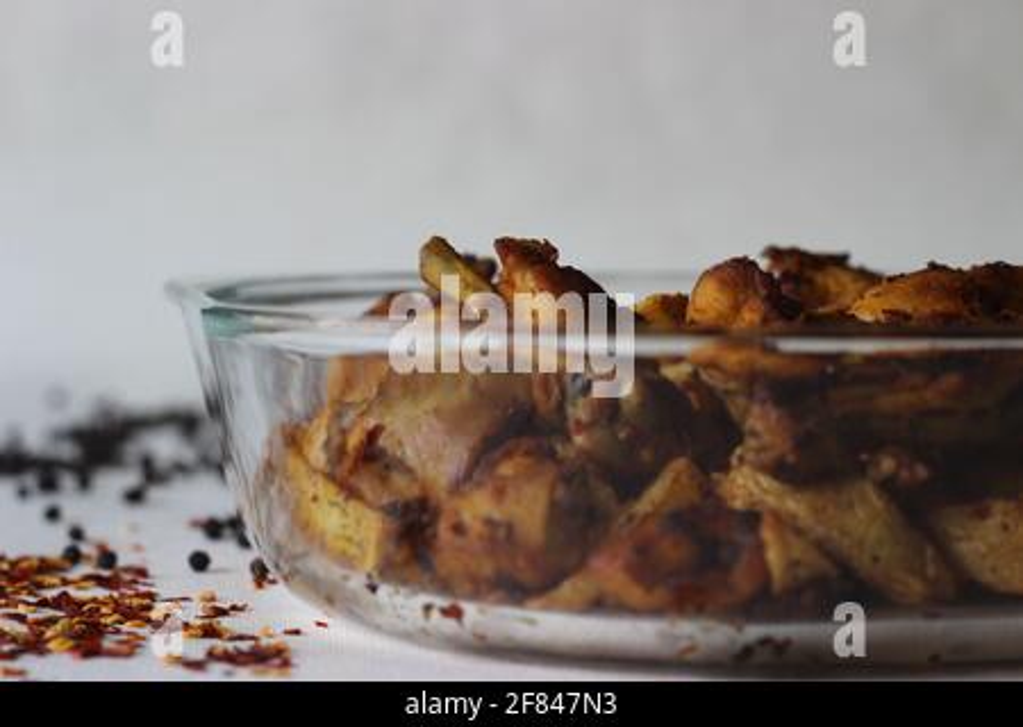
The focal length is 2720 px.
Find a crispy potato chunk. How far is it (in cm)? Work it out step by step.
Position in the image: (853, 532)
Opposite edges: (733, 469), (955, 587)
Apparent size = √((955 - 733)² + (587 - 469)²) = 251 px
True size ≈ 5.5 cm
Distance from the camera = focal length × true size / apparent size = 2720 × 5.5 / 251 = 59.6 cm
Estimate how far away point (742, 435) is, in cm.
59.4
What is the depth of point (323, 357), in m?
0.637
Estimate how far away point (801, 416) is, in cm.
59.1
